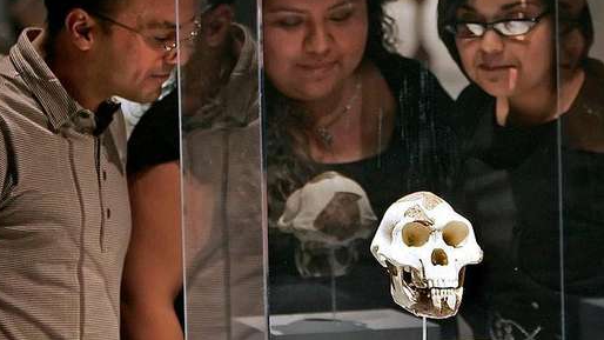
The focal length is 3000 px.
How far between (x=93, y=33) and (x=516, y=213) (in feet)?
4.07

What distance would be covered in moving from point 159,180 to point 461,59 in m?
0.98

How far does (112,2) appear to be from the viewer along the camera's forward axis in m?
8.12

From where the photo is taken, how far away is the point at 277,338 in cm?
745

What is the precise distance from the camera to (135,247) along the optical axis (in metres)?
8.24

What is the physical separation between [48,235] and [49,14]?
0.61 meters

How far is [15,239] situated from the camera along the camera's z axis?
7.89 metres

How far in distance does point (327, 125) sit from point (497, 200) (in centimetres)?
65

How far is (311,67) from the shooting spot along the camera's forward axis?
7.47 meters

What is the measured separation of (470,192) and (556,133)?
1.33 feet

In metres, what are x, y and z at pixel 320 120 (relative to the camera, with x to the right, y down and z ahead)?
(0.05, -0.12, 7.49)

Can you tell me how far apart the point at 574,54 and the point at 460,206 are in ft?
1.91

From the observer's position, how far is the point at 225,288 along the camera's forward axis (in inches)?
290

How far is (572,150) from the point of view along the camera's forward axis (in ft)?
26.7

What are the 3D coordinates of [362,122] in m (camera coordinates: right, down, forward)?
(0.15, -0.12, 7.60)

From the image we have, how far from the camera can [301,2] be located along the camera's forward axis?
742cm

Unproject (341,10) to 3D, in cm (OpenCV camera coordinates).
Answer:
(10, -40, 754)

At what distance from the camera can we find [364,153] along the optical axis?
25.0ft
